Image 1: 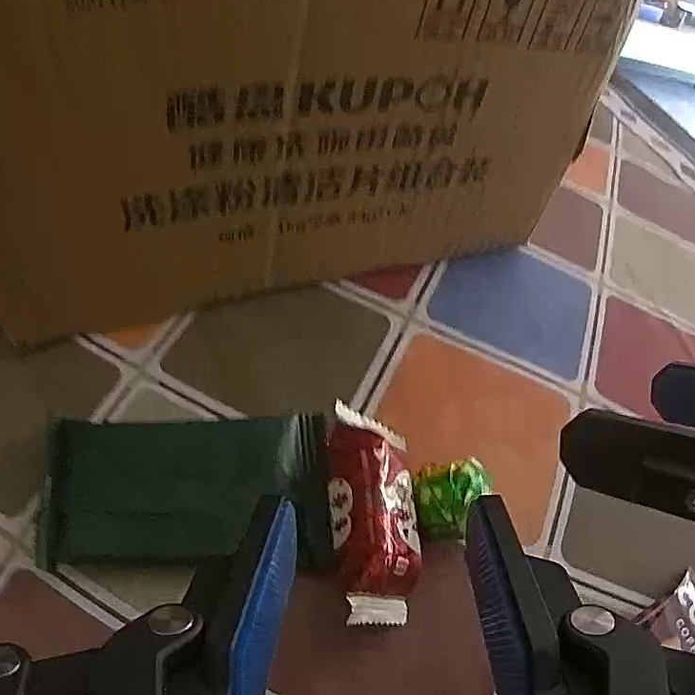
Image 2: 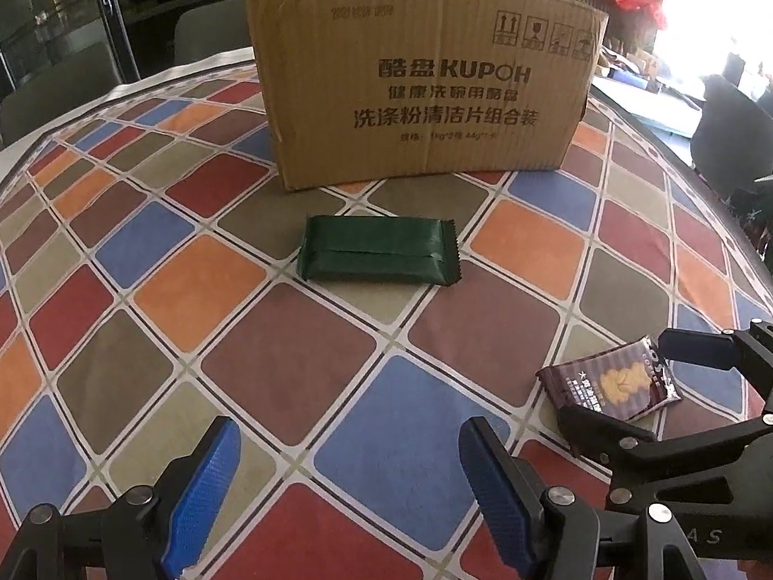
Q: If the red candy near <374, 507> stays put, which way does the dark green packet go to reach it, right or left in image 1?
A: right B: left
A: A: right
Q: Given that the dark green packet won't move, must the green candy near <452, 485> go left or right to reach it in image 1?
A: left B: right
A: A: left
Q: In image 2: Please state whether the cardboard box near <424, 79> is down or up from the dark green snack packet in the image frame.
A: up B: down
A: A: up
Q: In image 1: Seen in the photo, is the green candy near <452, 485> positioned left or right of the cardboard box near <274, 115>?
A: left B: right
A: B: right
